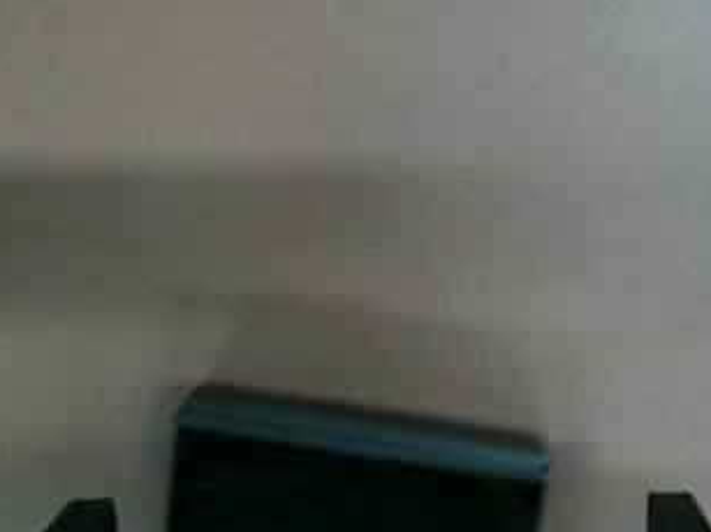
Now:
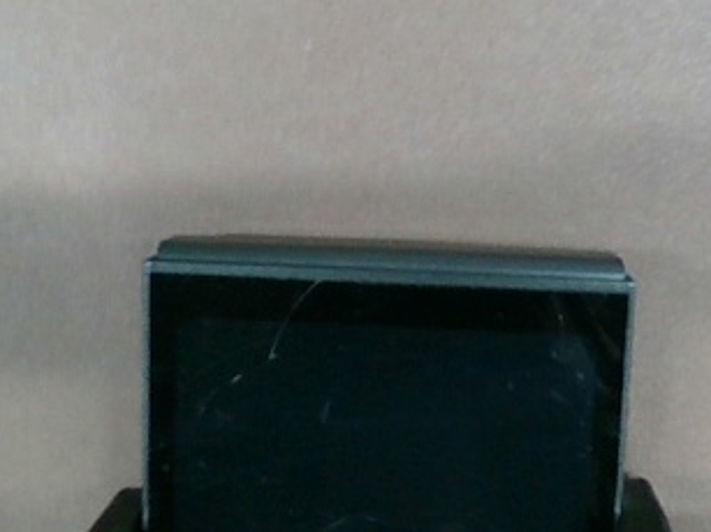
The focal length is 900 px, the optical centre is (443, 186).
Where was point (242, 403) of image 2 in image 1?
[230, 513]
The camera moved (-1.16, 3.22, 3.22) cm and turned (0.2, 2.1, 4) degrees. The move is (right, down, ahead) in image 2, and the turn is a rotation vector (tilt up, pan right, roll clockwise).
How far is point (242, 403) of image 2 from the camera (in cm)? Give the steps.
Same point in image 1: (230, 513)
Lens distortion: small
Without the rotation = (230, 513) rotated by (-0.2, -2.1, -4) degrees = (218, 535)
Disparity in y = 535 − 403 = 132 px
Pixels from centre = 535 − 186 = 349 px
Depth = (focal length × move down − pixels from centre × move ahead) ÷ disparity = (900 × 3.22 − 349 × 3.22) ÷ 132 = (2898 − 1123.78) ÷ 132 = 1774.22 ÷ 132 = 13.4 cm
